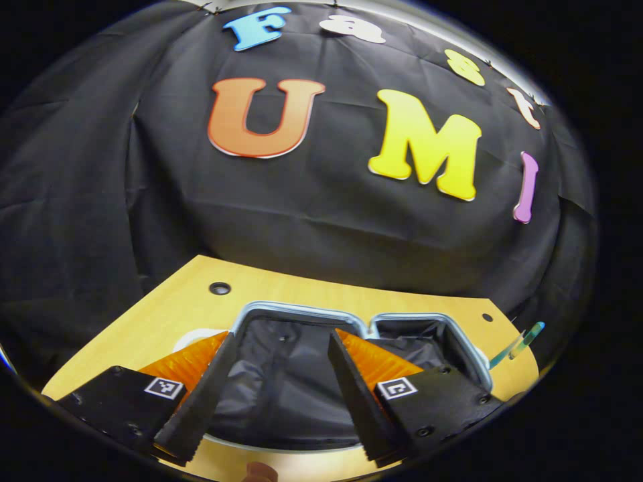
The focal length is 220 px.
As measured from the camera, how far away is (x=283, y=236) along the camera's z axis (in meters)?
0.531

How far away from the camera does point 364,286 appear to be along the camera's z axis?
1.931 ft

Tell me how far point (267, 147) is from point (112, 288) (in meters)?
0.662

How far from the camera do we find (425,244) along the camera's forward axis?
541 millimetres

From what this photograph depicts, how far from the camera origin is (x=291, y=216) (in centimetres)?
51.4

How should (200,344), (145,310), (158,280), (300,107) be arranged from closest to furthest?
(200,344)
(145,310)
(300,107)
(158,280)

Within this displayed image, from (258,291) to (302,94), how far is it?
56.6cm

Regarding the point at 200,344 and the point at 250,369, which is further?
the point at 250,369

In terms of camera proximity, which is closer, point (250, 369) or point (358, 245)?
point (250, 369)

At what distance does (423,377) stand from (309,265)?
499 millimetres

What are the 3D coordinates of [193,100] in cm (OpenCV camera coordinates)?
(-33.3, -45.7, 38.3)

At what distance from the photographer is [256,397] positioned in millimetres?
180

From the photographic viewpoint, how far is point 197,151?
0.444 metres

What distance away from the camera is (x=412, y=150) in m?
0.457

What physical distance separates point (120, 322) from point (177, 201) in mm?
395

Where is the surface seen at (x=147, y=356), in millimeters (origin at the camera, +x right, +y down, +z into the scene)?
(-246, 198, 187)

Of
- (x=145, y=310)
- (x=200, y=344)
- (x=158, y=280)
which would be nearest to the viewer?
(x=200, y=344)

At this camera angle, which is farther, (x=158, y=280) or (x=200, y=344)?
(x=158, y=280)

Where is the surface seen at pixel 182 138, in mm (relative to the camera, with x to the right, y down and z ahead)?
(-357, -321, 415)

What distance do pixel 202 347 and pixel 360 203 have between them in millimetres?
473

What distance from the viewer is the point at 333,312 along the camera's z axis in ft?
1.151

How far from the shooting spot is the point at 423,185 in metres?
0.489

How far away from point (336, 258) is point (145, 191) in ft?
1.946
